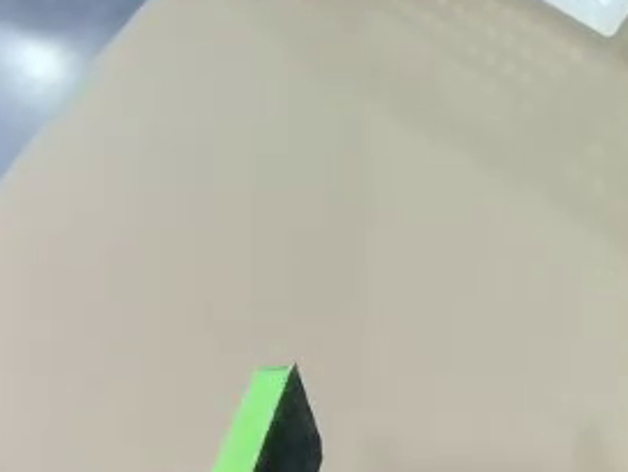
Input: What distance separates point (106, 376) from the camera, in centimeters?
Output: 46.3 cm.
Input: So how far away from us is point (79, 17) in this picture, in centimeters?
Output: 170.3 cm.
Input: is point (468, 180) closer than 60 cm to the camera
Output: Yes.
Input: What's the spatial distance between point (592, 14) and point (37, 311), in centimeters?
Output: 36.5 cm.
